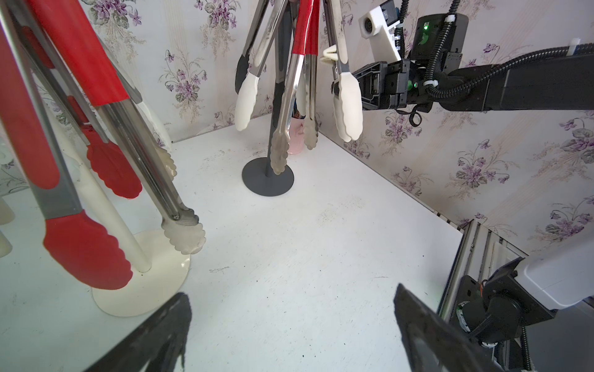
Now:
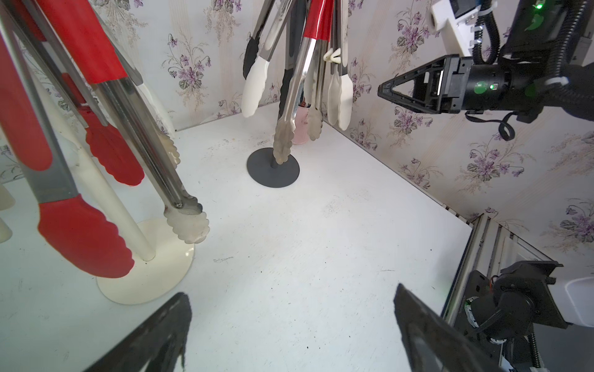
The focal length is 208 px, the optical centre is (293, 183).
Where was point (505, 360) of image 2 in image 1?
[497, 363]
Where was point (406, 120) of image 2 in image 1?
[397, 130]
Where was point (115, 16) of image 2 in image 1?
[114, 34]
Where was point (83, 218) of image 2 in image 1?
[86, 232]
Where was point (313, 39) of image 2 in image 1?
[301, 55]
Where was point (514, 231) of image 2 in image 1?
[502, 235]
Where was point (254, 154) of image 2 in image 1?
[249, 164]
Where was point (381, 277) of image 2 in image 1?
[375, 284]
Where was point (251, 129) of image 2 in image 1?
[246, 140]
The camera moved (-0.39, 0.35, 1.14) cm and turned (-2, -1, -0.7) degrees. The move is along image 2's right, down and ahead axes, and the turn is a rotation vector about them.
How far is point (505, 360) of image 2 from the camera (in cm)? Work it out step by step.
Match in image 1: (497, 363)
Lens distortion: small, but non-square pixels can throw off triangulation
Depth ≈ 34.7 cm
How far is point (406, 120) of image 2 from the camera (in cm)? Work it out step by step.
Match in image 1: (397, 130)
Lens distortion: small
Without the rotation = (397, 130) rotated by (2, 1, 0.7) degrees = (403, 123)
Parallax in x = 403 - 406 = -3 px, too small to triangulate
Depth ≈ 65.4 cm
